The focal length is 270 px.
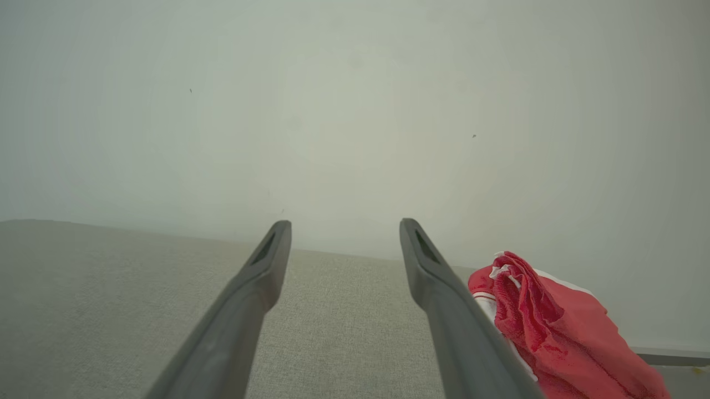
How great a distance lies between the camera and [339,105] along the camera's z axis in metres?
0.528

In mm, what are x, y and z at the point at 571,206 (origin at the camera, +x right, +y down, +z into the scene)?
(453, -28, 558)

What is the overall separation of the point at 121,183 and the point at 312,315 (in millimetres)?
626

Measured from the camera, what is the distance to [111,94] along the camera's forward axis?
556 millimetres

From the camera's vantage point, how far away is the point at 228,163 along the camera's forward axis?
0.588 m

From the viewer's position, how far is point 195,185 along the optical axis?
614 millimetres

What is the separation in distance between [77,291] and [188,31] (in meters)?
0.485

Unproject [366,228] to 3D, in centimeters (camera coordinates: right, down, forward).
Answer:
(2.6, 1.9, 61.5)

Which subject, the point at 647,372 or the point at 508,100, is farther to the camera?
the point at 508,100

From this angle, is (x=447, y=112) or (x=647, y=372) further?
(x=447, y=112)

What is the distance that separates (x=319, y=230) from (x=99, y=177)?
54.1 centimetres

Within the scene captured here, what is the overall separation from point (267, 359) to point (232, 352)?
0.731ft

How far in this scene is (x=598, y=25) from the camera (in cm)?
44.8

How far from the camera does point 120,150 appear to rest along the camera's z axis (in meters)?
0.599

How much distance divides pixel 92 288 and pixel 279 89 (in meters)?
0.433

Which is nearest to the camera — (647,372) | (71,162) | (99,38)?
(647,372)

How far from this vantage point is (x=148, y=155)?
1.959 feet

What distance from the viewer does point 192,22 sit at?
1.632 feet

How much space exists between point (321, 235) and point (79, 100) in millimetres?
610

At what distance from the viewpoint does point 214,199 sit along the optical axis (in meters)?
0.621

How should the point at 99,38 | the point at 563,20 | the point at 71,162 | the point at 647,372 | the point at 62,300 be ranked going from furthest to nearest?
1. the point at 71,162
2. the point at 99,38
3. the point at 563,20
4. the point at 62,300
5. the point at 647,372

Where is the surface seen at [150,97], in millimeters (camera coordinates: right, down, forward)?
(-426, -256, 551)
